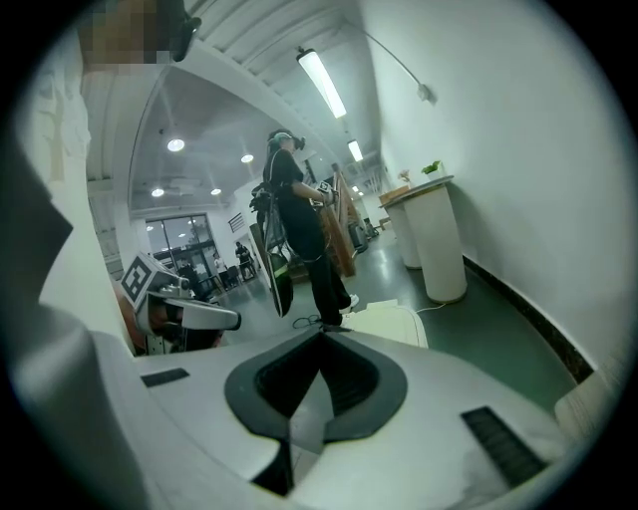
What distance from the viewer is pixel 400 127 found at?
1.38 m

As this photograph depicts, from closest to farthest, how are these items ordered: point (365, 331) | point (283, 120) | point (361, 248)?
point (365, 331)
point (283, 120)
point (361, 248)

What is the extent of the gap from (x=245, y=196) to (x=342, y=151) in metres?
2.80

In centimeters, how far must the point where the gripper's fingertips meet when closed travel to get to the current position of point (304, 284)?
256.3

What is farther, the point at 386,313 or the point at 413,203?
the point at 413,203

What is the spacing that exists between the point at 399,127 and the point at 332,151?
224.0 centimetres

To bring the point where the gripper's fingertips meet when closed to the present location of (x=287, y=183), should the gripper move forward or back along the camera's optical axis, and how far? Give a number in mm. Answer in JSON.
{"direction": "forward", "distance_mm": 707}

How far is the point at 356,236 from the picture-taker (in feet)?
10.85

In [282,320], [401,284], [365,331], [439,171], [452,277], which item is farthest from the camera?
[282,320]

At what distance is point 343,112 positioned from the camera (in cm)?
174.0

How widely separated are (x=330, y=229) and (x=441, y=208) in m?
1.44

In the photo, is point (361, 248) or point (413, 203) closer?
point (413, 203)

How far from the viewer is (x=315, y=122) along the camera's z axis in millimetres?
2270

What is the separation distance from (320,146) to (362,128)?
1136 millimetres

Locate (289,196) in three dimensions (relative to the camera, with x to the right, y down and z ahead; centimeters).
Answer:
(-16.7, -31.4, 83.4)

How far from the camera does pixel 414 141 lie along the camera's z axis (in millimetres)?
1242

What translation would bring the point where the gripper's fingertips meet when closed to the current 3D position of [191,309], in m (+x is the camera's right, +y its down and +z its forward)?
(-0.144, 0.017, 0.035)

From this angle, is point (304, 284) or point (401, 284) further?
point (304, 284)

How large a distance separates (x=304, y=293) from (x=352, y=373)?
2163 mm

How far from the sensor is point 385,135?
2285mm

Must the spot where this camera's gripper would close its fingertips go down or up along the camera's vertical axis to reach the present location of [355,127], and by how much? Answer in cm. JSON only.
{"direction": "up", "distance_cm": 279.9}

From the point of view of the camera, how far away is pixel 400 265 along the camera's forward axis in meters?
1.79

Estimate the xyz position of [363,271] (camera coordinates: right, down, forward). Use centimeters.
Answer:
(65.1, 29.9, 212.4)

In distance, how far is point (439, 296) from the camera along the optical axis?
840 millimetres

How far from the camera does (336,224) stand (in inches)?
80.07

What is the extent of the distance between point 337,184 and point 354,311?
9.874ft

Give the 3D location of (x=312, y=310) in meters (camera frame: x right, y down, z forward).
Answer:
(-0.065, 0.637, 1.547)
